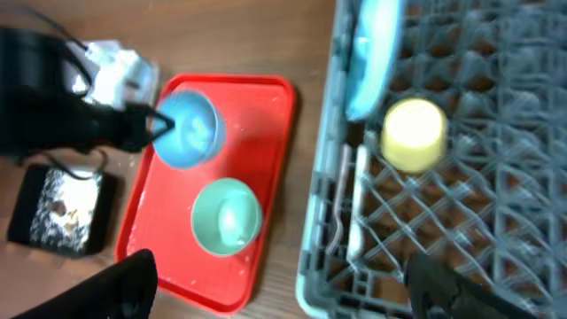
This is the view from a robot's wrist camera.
State the lateral offset of the small pale blue bowl near (191, 143) with respect to the gripper tips.
A) right by 14.8cm
B) left by 14.8cm
Answer: B
How far ahead along the tool axis is the small pale blue bowl near (191, 143) from the TCP?
A) 11.4cm
B) 20.4cm
C) 36.4cm
Answer: C
